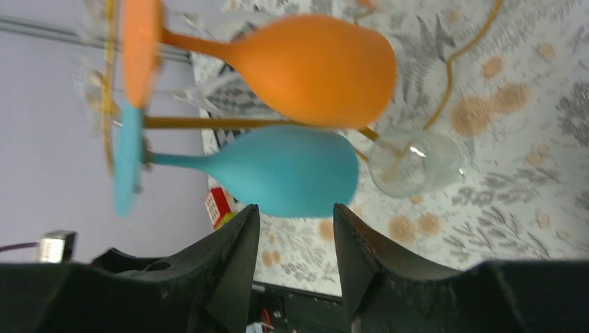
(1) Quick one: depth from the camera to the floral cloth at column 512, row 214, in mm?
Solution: Roughly 316 mm from the viewpoint.
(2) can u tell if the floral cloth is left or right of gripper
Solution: I'd say right.
